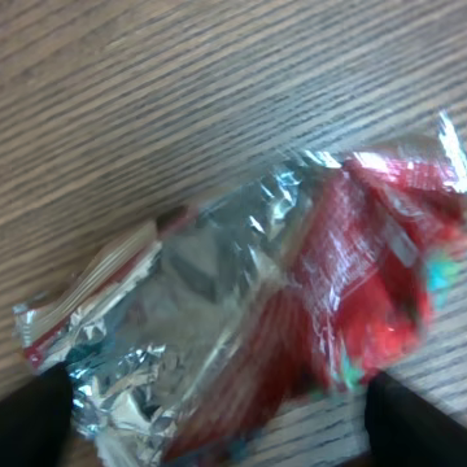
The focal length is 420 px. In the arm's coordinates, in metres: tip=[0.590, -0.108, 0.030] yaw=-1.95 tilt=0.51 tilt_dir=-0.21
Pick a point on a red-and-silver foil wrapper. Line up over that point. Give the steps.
Red-and-silver foil wrapper: pixel (266, 291)
Where the gripper would land: (222, 365)
Gap right in the image ≈ 0.010 m
Gap up in the image ≈ 0.020 m
Image right, in the arm's axes = (cos(yaw), sin(yaw)) = (cos(-1.95), sin(-1.95)) = (-0.370, -0.929)
Image up, in the arm's axes = (-sin(yaw), cos(yaw)) = (0.929, -0.370)
Move = gap right × image right + gap up × image up = 0.010 × (-0.370, -0.929) + 0.020 × (0.929, -0.370) = (0.015, -0.017) m
Goal = tip + move = (0.590, -0.108) + (0.015, -0.017) = (0.605, -0.125) m
Length of the move = √(0.015² + (-0.017)²) = 0.023 m
Already lined up (within 0.02 m)? 0.023 ≥ 0.02, so no
